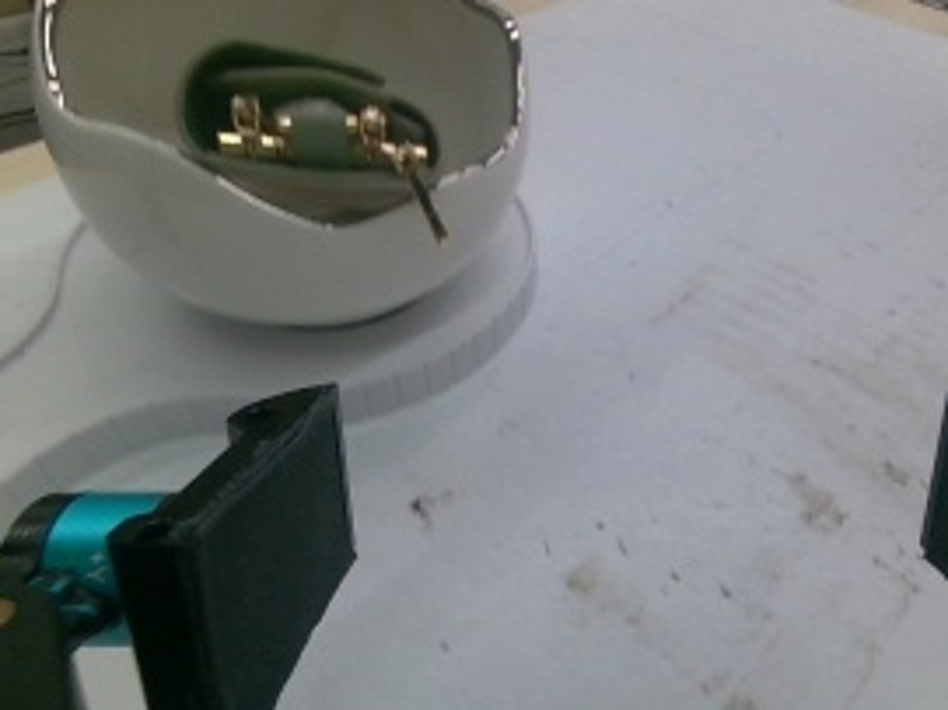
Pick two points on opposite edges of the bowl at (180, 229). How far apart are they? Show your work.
Physical size ≈ 12.3 cm
Edge pixels: (54, 162), (522, 162)
Size in pixels = 522 - 54 = 468 px
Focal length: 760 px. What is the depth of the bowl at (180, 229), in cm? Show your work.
Distance from the camera = focal length * physical size / size in pixels = 760 * 12.3 / 468 = 20.0 cm
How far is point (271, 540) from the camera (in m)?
0.08
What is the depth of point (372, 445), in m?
0.23
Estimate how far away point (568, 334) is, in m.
0.27
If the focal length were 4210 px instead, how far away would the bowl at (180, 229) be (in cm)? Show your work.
Distance from the camera = focal length * physical size / size in pixels = 4210 * 12.3 / 468 = 110.6 cm
